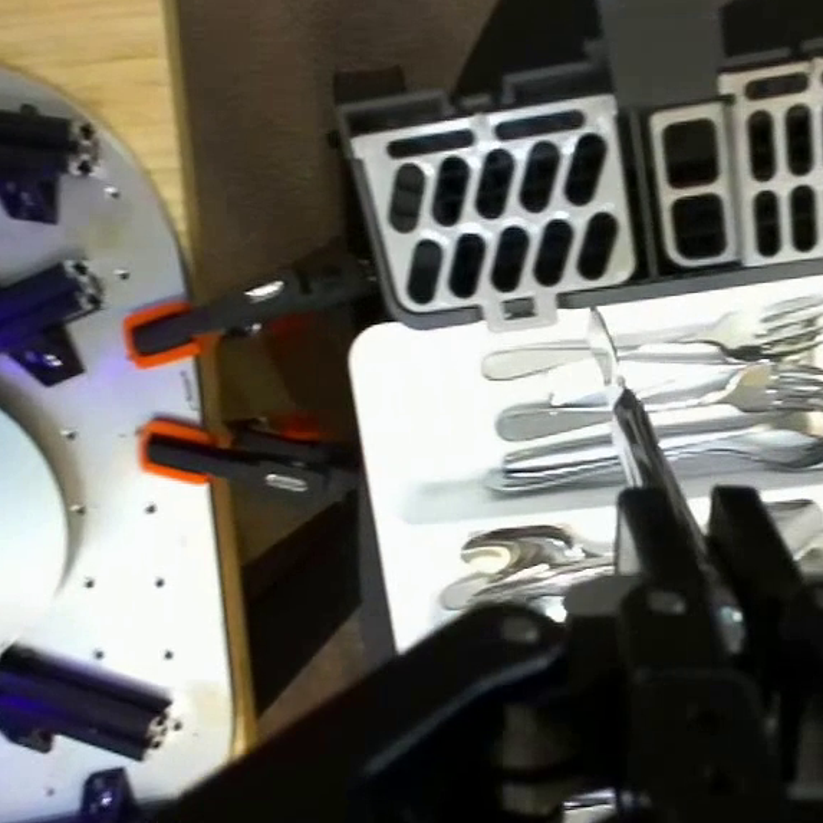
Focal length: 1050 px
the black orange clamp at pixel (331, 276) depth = 52.3 cm
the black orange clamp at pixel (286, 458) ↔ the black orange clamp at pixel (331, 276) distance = 9.3 cm
